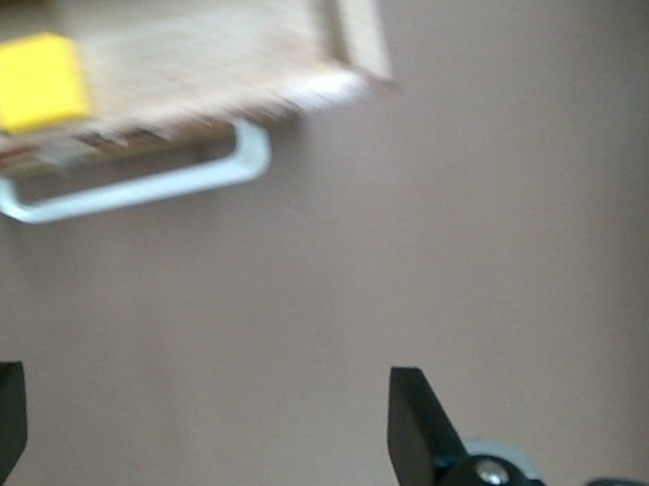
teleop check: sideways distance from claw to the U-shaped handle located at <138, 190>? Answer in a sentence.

The left/right displacement of the U-shaped handle located at <138, 190> relative to the tool tip is 6.0 cm to the left.

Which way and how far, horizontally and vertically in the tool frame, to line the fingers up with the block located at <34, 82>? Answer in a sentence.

The in-plane displacement from the gripper axis to the block located at <34, 82> amounts to 11.8 cm to the left and 7.9 cm up.

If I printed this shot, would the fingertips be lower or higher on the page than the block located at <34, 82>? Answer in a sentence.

In the shot, the fingertips appear lower than the block located at <34, 82>.

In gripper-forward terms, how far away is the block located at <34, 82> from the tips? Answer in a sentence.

The forward offset of the block located at <34, 82> from the gripper's fingertips along the gripper's axis is 21.6 cm.

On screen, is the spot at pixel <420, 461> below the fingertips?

Yes.

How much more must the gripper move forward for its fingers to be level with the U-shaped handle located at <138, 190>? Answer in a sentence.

The forward distance from the fingertips along the gripper's pointing direction to the U-shaped handle located at <138, 190> is 23.5 cm.

